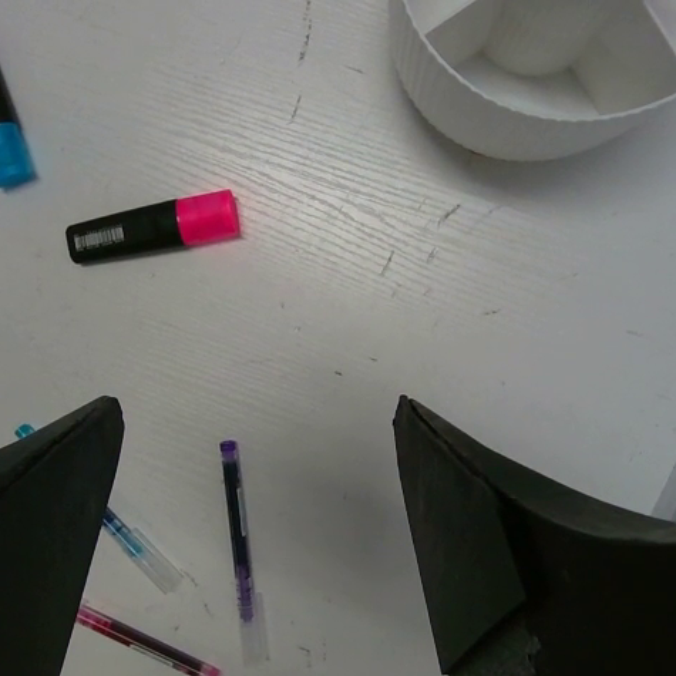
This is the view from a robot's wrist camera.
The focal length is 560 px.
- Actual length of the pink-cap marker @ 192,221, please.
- 10.6cm
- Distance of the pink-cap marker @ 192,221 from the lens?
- 31.9cm
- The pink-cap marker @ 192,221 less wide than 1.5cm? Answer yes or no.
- No
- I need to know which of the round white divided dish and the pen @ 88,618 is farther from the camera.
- The pen
